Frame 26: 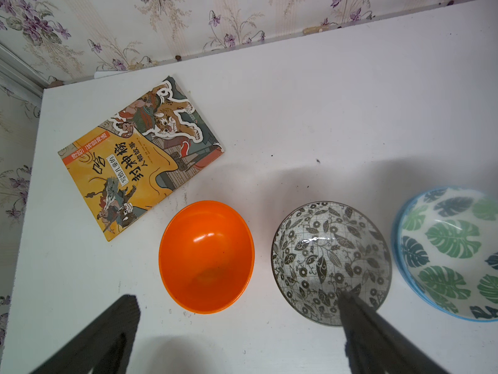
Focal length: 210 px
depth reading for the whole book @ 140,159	0.343m
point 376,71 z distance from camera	0.355m
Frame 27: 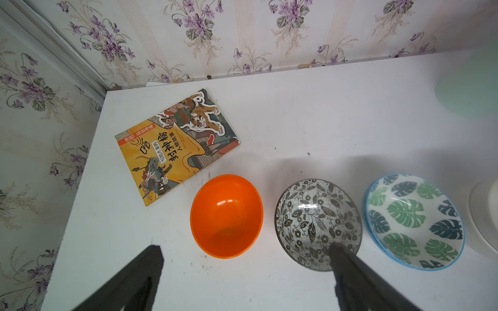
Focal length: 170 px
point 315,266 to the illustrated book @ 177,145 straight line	0.334m
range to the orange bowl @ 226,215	0.307m
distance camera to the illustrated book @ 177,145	0.393m
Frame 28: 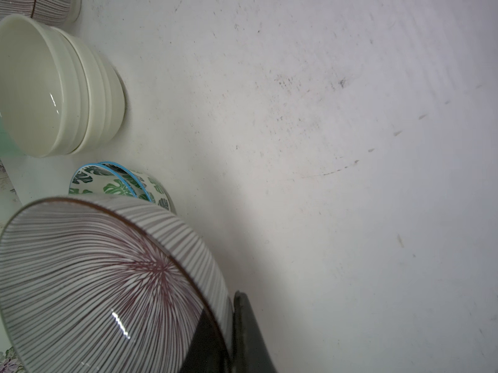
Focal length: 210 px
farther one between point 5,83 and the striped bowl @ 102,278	point 5,83
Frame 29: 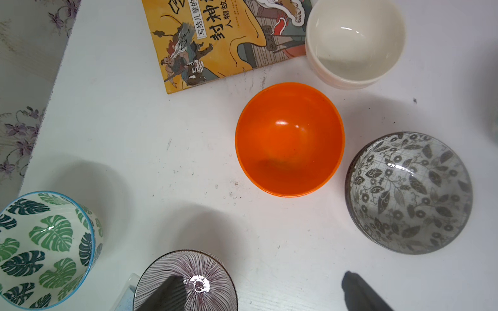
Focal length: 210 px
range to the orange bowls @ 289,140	0.270m
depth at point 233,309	0.230m
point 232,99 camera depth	0.311m
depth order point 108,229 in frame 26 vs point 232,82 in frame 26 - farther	point 232,82 in frame 26
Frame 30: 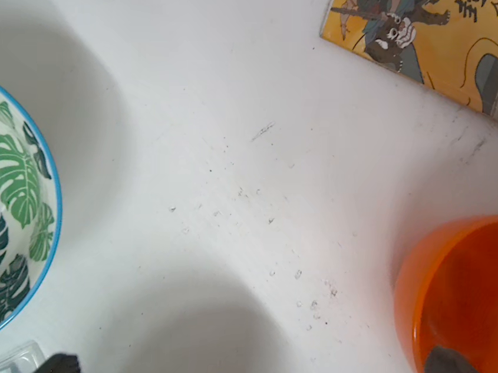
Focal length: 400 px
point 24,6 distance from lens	0.210m
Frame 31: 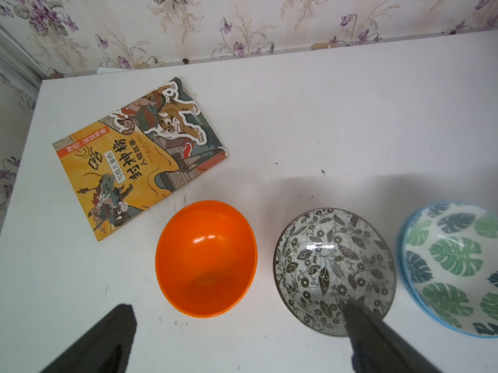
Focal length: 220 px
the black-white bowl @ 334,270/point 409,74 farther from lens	point 409,74
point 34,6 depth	0.353m
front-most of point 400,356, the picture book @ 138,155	point 400,356
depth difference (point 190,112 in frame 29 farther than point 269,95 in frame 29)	0.081m
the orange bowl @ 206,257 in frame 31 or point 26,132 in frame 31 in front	the orange bowl @ 206,257 in frame 31
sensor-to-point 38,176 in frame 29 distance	0.324m
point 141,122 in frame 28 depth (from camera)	0.240m
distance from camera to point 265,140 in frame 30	0.245m
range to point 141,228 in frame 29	0.302m
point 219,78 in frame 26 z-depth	0.379m
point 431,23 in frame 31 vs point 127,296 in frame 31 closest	point 127,296 in frame 31
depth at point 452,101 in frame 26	0.331m
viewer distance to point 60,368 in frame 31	0.060m
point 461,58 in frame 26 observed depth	0.347m
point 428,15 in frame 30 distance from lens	0.249m
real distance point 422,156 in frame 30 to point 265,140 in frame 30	0.111m
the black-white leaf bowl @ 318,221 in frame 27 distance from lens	0.292m
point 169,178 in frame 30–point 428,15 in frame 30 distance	0.193m
